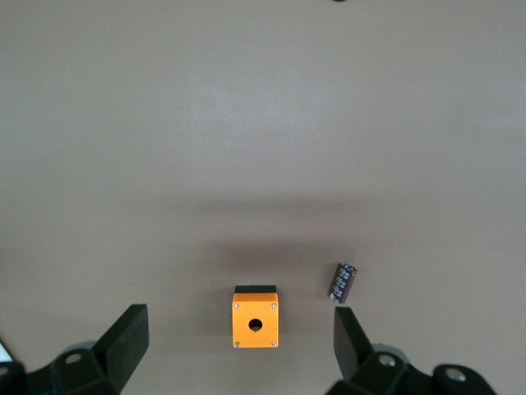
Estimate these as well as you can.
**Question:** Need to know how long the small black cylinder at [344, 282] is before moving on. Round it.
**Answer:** approx. 3 in

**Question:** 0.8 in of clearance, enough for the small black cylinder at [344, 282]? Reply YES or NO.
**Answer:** NO

